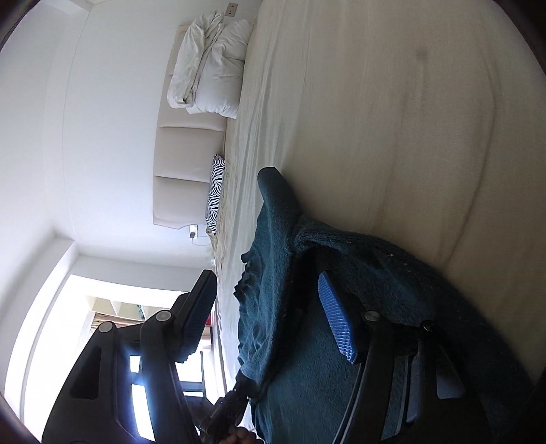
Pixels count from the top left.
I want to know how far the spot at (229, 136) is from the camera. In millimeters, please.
1328 millimeters.
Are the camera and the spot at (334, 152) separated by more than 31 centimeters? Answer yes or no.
No.
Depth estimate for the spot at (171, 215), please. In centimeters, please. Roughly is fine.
190 centimeters.
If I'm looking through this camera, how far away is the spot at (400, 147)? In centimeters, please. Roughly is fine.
11 centimeters.
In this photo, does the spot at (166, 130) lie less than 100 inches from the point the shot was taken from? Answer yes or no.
Yes.
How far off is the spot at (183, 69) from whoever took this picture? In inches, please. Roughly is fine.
33 inches.
